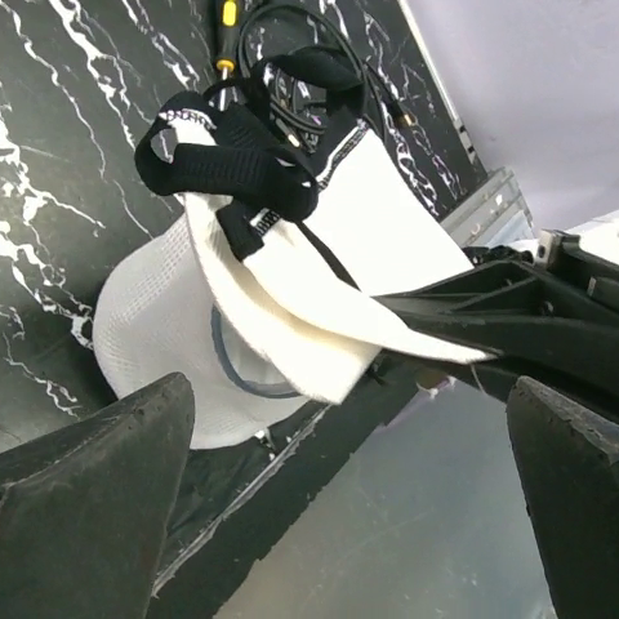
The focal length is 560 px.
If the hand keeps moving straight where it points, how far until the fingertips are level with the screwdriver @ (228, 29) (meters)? 0.409 m
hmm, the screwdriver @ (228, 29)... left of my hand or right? left
